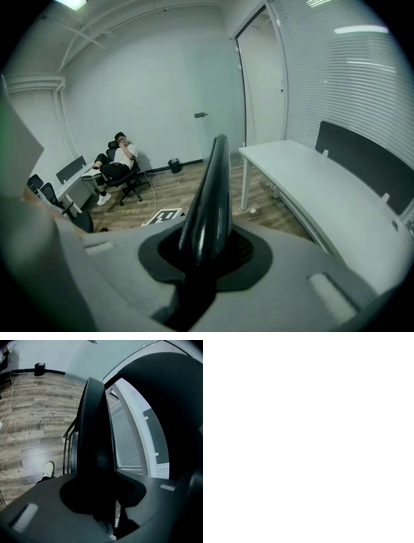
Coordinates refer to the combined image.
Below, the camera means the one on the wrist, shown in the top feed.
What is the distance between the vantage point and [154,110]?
60.45 inches

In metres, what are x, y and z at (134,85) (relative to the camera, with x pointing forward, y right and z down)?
(1.245, -1.278, -1.424)

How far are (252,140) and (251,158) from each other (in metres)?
1.792

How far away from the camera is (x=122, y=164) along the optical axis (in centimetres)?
130.3

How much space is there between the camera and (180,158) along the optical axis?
6.760 ft

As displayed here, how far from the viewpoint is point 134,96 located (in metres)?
1.343

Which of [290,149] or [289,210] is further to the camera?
[289,210]

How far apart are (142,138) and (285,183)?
7.259ft

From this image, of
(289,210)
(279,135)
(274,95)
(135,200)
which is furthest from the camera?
(279,135)

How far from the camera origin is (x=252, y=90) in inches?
64.22

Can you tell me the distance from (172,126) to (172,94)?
583 mm

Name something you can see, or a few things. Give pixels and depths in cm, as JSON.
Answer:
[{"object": "office chair", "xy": [132, 176], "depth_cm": 136.9}]

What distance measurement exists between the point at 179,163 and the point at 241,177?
125.2 centimetres

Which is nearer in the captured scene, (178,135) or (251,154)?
(251,154)

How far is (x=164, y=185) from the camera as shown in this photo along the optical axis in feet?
5.599

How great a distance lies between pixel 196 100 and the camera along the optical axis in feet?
4.746

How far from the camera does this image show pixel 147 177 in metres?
1.940

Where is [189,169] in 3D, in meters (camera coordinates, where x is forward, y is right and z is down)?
(2.071, -0.368, 0.069)
